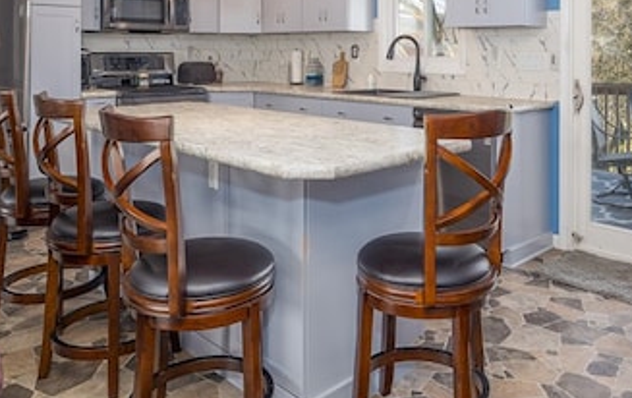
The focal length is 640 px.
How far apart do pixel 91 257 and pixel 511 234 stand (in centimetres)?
238

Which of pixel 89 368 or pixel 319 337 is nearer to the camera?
pixel 319 337

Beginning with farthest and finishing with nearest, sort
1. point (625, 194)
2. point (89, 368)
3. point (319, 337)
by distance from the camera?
point (625, 194), point (89, 368), point (319, 337)

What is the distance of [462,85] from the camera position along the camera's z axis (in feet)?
14.9

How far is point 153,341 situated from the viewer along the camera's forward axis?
6.15ft

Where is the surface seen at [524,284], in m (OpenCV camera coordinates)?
(1.13, 0.46, 3.45)

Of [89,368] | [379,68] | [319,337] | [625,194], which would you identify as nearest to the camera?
[319,337]

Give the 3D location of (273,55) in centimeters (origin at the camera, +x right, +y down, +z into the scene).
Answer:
(-41, -140, 618)

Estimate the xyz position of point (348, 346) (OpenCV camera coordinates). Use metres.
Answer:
(0.12, 0.50, 2.29)

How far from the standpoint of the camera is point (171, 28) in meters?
5.37

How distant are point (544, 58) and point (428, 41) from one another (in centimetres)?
110

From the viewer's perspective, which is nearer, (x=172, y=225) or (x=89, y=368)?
(x=172, y=225)

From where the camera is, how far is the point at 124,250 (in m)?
1.98

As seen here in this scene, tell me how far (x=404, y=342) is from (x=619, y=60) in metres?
2.31

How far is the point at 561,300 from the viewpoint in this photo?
3.22 metres

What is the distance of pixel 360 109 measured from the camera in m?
4.39

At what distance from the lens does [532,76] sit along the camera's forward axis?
4.05 metres

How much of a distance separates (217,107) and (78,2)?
73.2 inches

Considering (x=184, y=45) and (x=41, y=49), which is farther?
(x=184, y=45)

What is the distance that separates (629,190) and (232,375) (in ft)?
8.69

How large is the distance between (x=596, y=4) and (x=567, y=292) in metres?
1.77

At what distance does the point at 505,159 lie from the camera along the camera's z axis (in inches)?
70.2

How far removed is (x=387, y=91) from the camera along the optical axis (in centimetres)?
491
